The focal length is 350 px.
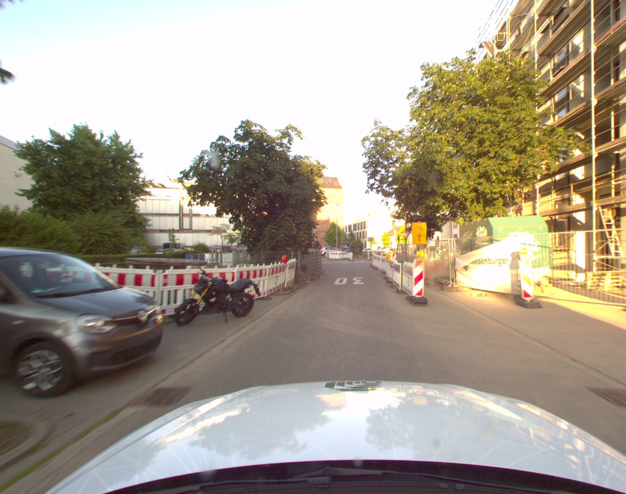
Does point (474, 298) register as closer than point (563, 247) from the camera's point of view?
Yes

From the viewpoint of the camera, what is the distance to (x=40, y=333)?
3.94 m

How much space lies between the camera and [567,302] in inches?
349

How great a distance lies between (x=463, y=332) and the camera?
613cm

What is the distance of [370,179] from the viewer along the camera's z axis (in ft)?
56.2

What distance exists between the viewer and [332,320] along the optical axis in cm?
740

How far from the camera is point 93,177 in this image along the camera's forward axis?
89.5ft

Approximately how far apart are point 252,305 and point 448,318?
4.67m

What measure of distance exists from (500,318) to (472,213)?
7674mm

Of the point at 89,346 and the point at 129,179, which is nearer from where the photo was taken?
the point at 89,346

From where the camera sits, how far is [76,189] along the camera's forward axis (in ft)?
90.5

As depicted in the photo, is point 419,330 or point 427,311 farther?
point 427,311

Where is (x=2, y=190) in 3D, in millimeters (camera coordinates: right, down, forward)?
(-38851, -7026, 48419)

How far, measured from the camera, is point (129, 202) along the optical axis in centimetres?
3040

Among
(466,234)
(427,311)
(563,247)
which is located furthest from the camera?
(563,247)

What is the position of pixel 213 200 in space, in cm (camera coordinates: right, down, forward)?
(-455, -214, 1689)

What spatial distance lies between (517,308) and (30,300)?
9454 millimetres

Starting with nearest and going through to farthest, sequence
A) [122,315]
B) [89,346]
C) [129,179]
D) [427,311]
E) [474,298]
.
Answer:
[89,346]
[122,315]
[427,311]
[474,298]
[129,179]

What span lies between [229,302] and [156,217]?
8287 cm

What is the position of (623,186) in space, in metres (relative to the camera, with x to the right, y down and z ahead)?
(12.08, -2.32, 12.19)

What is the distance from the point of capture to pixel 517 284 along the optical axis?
968 cm

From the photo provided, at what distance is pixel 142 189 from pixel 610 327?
3396 cm

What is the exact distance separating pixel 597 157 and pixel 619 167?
0.90 meters
